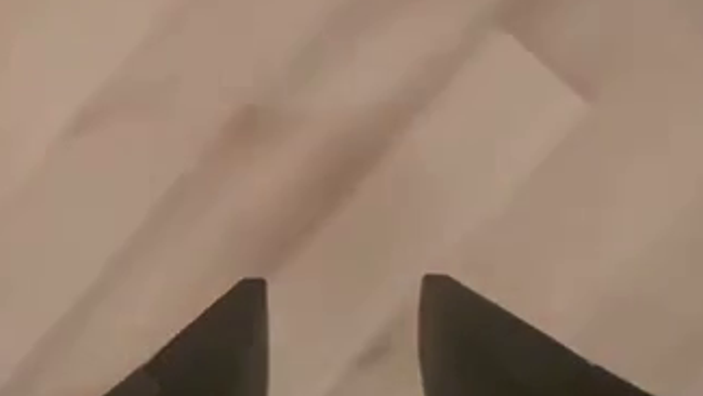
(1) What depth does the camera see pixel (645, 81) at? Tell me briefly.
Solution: Roughly 25.9cm.
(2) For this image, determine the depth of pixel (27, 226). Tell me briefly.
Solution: Looks like 25.3cm.
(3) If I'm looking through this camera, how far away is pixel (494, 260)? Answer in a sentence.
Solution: I'd estimate 25.9cm.
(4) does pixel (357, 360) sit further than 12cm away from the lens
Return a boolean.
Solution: true
